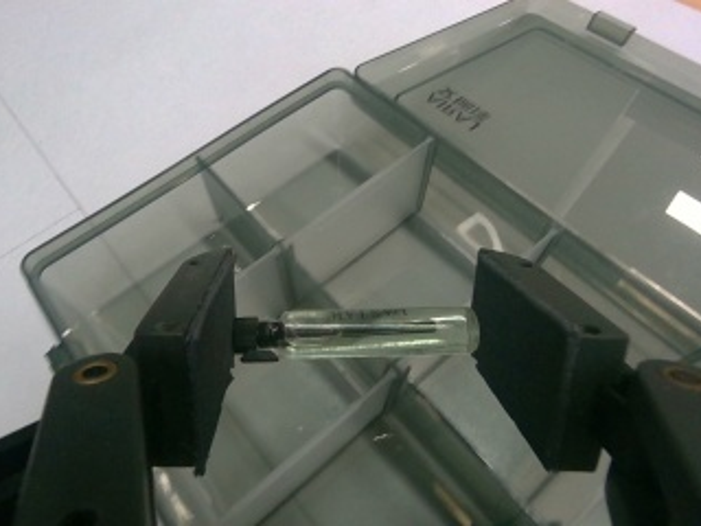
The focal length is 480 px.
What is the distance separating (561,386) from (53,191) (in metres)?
0.21

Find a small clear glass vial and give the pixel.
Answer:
(384, 329)

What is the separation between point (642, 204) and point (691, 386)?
158 mm

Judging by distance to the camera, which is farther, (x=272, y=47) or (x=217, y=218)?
(x=272, y=47)

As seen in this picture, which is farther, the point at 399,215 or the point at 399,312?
the point at 399,215

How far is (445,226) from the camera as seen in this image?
0.625 feet

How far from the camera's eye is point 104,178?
20.3cm

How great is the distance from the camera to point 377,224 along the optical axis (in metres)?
0.17

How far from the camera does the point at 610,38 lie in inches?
9.58

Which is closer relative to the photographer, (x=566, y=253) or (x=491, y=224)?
(x=566, y=253)

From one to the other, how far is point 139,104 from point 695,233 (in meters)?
0.25

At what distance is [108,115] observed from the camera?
222 mm

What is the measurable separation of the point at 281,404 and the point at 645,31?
261 millimetres

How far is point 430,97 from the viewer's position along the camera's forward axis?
21.3cm

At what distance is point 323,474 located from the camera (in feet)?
0.48

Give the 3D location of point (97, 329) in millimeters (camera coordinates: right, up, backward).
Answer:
(-93, -25, -167)

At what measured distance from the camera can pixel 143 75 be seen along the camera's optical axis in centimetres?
23.5

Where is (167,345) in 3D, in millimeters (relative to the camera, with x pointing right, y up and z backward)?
(-25, -11, -63)
